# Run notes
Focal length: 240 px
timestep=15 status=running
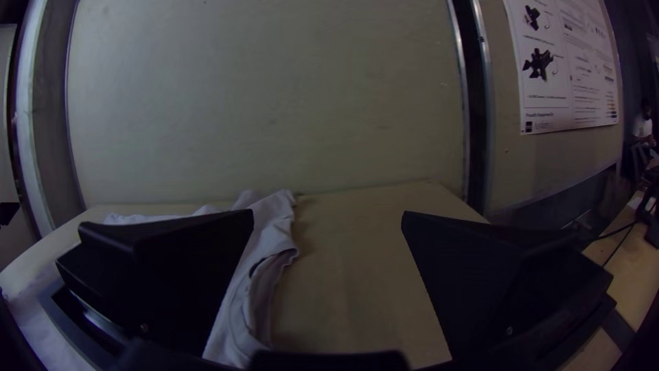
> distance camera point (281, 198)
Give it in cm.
48.5 cm from the camera.
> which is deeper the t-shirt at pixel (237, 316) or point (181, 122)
Point (181, 122), I'd say.
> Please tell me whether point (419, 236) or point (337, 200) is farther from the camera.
Point (337, 200) is deeper.
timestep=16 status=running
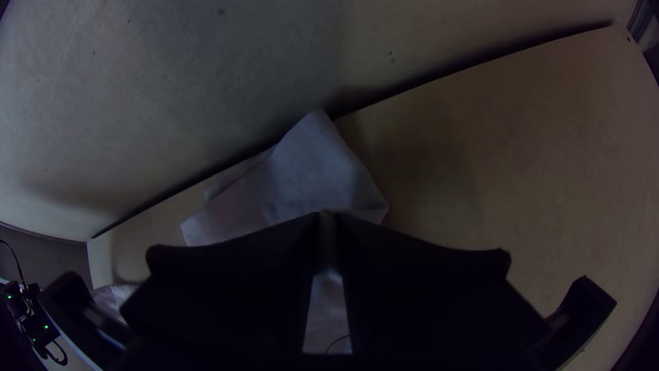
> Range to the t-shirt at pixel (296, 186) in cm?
Roughly 13.4 cm.
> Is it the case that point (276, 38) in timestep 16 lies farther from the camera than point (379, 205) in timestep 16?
no
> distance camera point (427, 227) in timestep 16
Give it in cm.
About 10.9 cm.
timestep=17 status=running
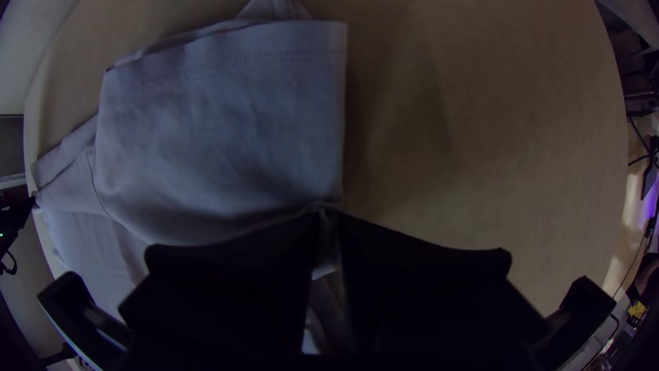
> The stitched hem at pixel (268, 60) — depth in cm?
Its depth is about 8.6 cm.
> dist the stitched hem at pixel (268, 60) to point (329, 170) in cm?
My estimate is 5.2 cm.
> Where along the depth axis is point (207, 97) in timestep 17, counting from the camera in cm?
Approximately 9.0 cm.
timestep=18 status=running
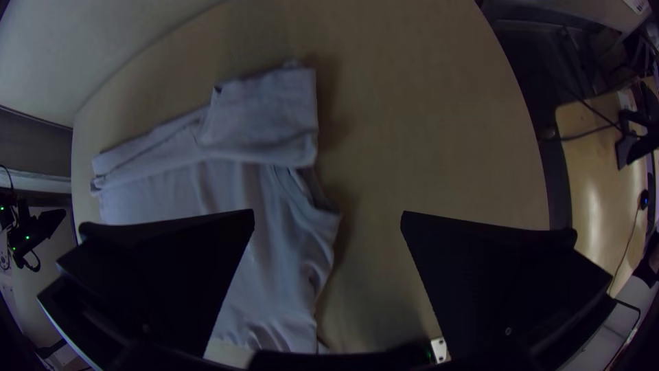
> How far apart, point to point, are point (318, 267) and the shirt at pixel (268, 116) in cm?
roughly 19.8 cm
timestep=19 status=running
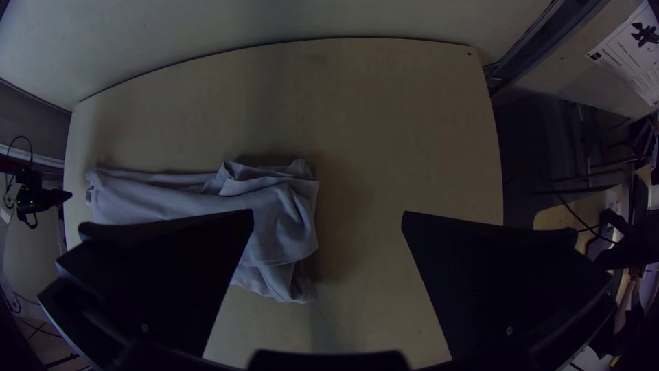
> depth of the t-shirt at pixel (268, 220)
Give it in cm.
28.8 cm.
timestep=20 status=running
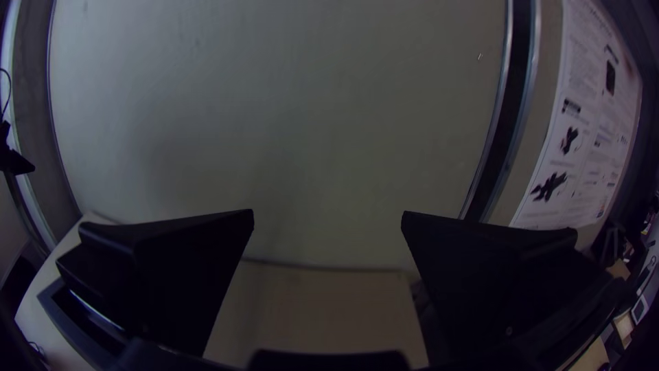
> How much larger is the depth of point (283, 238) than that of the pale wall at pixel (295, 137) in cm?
I'd say 10.5 cm.
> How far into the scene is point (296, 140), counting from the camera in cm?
Roughly 47.3 cm from the viewpoint.
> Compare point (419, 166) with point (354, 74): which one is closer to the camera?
point (354, 74)
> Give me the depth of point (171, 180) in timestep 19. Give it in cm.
I'd estimate 35.0 cm.
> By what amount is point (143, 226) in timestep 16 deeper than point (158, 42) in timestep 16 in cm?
Depth difference is 13.3 cm.
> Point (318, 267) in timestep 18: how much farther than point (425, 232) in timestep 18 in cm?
About 18.2 cm.
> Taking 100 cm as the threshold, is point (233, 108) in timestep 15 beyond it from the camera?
no
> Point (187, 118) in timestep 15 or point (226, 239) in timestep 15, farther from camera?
That's point (187, 118) in timestep 15.
